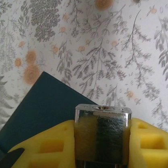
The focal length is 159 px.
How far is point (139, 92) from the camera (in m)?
0.26
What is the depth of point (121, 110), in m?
0.08
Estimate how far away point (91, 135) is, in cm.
7.8
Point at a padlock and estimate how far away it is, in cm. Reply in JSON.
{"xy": [102, 123], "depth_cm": 7.7}
